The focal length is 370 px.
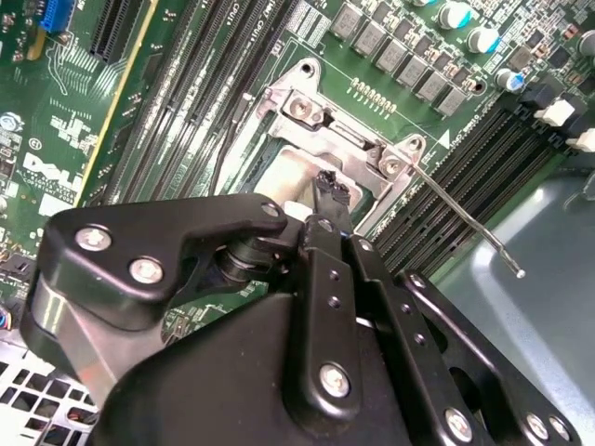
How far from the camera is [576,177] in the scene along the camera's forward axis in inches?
6.30

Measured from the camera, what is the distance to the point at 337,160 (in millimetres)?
156

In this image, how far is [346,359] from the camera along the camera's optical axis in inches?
2.72

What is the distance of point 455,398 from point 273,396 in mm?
37

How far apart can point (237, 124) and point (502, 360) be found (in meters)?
0.124

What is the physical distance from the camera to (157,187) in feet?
0.541

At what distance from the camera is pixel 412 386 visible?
72mm

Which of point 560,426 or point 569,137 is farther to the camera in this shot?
point 569,137

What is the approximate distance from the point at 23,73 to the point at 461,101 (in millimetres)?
172

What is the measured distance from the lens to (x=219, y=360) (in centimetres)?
6.4

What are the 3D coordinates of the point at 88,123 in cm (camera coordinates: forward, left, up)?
(15.3, 8.7, 4.1)

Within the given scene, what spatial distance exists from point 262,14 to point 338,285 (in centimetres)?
10.2

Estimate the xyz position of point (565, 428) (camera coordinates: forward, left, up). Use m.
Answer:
(0.084, -0.062, -0.048)

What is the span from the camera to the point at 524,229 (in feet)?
0.570

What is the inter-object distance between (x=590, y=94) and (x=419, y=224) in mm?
86

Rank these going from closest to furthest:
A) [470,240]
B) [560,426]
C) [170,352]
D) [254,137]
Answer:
[170,352]
[560,426]
[254,137]
[470,240]

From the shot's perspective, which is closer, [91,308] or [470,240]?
[91,308]

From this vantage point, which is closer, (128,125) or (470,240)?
(128,125)

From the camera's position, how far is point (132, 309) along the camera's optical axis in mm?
65

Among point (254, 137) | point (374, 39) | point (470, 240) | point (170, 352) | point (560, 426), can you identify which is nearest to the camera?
point (170, 352)

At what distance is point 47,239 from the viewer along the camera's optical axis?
0.066 metres

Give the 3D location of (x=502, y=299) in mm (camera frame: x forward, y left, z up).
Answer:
(164, -93, -35)
